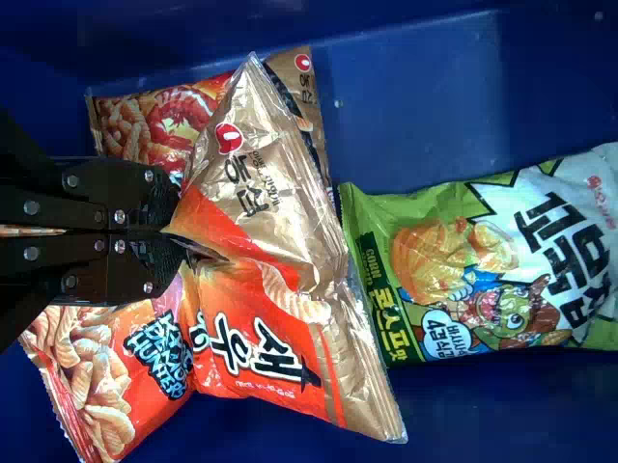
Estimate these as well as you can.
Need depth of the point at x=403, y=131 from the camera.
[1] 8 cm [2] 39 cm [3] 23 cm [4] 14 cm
3
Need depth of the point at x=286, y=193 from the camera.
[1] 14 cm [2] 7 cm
1
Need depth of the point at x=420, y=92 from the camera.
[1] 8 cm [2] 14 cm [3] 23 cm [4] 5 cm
3
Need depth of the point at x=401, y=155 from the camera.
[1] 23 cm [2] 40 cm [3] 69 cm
1
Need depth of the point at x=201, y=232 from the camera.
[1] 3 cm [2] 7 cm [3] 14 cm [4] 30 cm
3
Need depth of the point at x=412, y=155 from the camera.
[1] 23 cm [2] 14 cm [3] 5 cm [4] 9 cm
1
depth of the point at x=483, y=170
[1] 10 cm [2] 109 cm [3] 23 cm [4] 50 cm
3
